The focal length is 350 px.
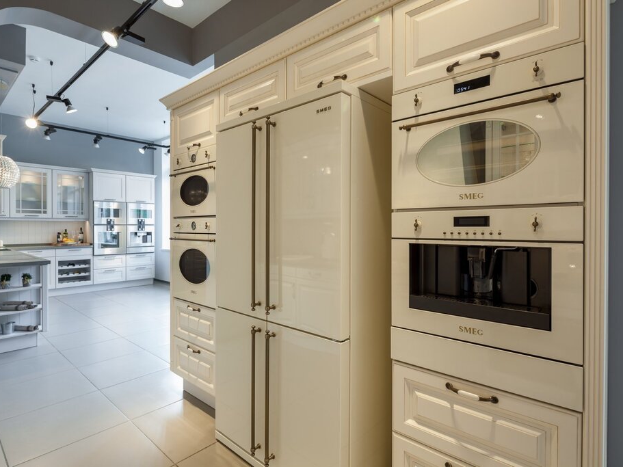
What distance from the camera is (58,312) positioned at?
214 inches

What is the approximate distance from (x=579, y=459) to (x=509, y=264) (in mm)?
661

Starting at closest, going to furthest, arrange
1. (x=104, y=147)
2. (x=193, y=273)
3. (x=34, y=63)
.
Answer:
(x=193, y=273), (x=34, y=63), (x=104, y=147)

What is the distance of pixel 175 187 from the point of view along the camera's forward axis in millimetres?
2889

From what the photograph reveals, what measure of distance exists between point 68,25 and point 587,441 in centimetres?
386

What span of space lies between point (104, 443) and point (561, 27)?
3.11m

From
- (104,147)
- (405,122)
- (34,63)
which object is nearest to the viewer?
(405,122)

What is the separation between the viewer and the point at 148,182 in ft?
26.0

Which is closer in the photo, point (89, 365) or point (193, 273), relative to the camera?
point (193, 273)

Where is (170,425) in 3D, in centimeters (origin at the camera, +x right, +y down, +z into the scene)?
(-98, 134, 242)

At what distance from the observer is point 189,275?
8.88ft

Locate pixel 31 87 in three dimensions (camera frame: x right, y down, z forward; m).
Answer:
(-4.08, -2.12, 4.97)

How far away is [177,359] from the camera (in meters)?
2.83

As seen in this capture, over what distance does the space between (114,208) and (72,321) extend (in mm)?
3085

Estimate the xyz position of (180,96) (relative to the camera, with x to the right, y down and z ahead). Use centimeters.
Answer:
(-105, -110, 278)

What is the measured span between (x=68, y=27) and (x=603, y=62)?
3345mm

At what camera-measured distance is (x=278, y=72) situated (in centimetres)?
211

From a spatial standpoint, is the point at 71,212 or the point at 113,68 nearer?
the point at 113,68

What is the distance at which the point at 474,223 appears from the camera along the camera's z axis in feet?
4.47

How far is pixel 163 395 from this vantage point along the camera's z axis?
9.31 feet

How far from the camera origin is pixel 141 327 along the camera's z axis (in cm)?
473

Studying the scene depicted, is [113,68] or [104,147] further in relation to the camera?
[104,147]

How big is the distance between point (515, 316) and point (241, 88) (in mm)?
2046
